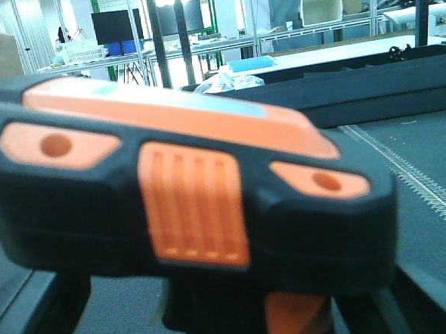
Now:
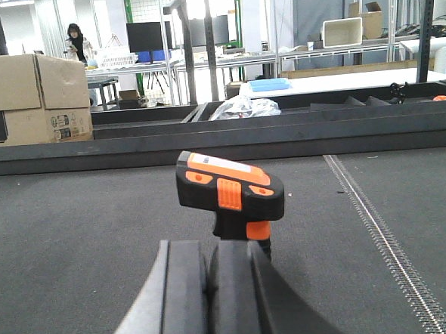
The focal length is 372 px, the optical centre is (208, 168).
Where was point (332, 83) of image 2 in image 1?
[320, 56]
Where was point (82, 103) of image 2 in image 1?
hidden
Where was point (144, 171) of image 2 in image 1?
hidden
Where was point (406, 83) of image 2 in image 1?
[408, 46]
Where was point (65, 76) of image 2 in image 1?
out of view
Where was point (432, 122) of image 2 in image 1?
out of view
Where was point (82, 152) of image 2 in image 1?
hidden
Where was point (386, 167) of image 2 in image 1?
[436, 133]
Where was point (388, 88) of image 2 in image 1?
[387, 54]
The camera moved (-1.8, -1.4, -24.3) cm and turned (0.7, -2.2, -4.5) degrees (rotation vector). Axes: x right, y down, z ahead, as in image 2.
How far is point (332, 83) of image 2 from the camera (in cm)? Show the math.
Same point in image 1: (320, 56)
Lens distortion: small
Without the rotation = (320, 56) rotated by (-0.7, 2.2, 4.5) degrees = (344, 69)
Disparity in y = 69 - 83 = -14 px
Pixels from centre = 69 - 168 = -99 px
Depth = (focal length * move down - pixels from centre * move ahead) / disparity = (372 * (-1.4) - (-99) * (-24.3)) / (-14) = (-520.8 - 2405.7) / (-14) = -2926.5 / (-14) = 209.0 cm
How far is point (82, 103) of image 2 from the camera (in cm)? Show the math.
Same point in image 1: hidden, so can't triangulate
Estimated depth ≈ 114.9 cm
